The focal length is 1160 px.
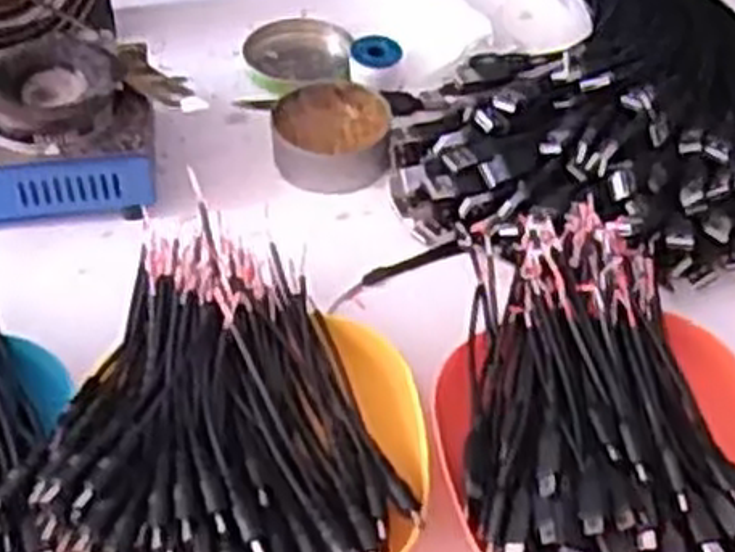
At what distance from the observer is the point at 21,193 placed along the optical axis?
57.0 cm

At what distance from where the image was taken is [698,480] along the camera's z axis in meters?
0.431

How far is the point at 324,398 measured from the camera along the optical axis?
48.2 centimetres

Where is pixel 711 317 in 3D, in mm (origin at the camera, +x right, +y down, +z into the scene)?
(164, 20, 550)

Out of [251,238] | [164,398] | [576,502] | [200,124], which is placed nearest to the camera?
[576,502]

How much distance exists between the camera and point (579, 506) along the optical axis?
41.5cm

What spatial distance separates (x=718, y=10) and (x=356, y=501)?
0.395 meters

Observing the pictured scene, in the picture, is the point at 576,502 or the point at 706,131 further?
the point at 706,131

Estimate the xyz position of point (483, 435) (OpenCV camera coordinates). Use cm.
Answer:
(4.5, 6.2, 45.4)

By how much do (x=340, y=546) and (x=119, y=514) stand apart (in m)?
0.079

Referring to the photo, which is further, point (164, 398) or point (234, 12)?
point (234, 12)

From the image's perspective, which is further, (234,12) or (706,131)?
(234,12)

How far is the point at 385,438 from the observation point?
0.481m

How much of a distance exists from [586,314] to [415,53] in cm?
24.3

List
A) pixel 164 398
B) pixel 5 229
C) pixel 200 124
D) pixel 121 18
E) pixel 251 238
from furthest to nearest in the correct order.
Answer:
pixel 121 18, pixel 200 124, pixel 5 229, pixel 251 238, pixel 164 398

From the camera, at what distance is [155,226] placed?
0.532m

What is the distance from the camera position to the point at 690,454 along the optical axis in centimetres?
43.8

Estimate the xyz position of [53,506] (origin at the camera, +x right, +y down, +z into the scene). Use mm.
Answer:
(-111, 81, 422)

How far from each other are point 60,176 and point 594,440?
11.42 inches

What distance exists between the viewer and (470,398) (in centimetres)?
47.7

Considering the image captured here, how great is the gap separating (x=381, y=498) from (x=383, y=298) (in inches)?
5.05

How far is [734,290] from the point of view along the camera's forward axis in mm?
557

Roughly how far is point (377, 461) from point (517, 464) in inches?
2.26
